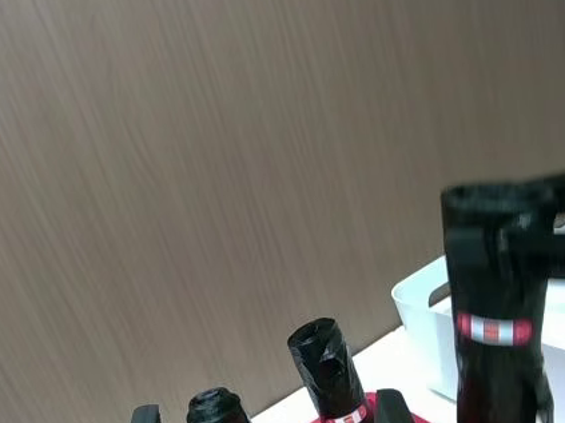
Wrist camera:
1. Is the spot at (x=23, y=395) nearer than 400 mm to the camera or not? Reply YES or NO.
NO
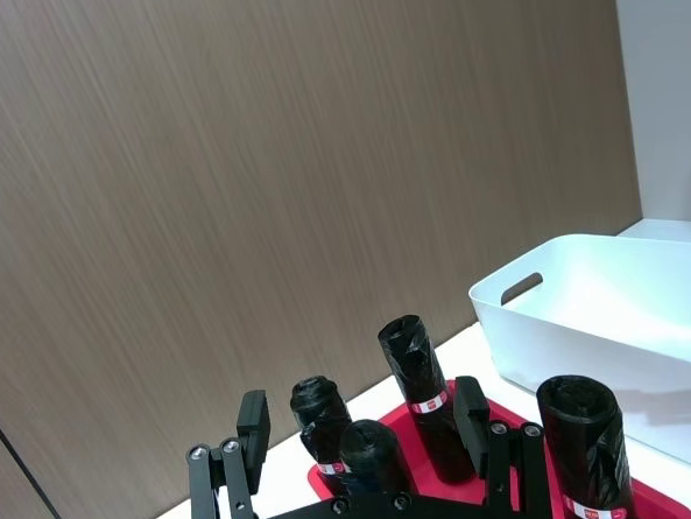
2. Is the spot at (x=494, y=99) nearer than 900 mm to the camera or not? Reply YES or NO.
YES
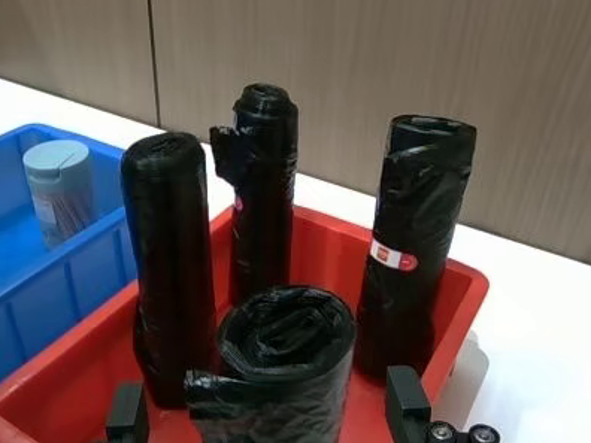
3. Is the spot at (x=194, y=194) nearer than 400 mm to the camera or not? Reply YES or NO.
YES
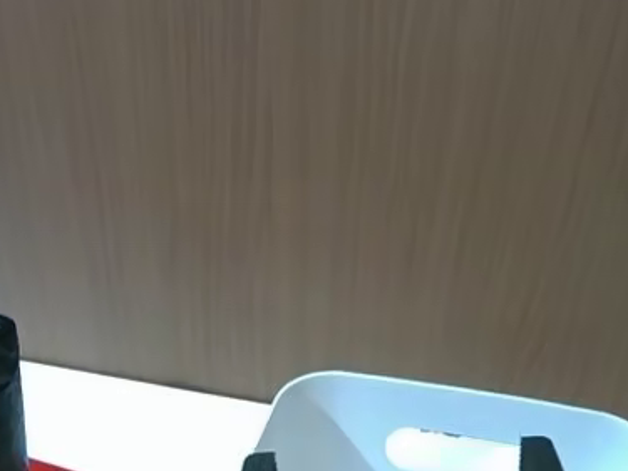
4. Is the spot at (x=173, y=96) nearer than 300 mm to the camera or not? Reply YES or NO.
NO
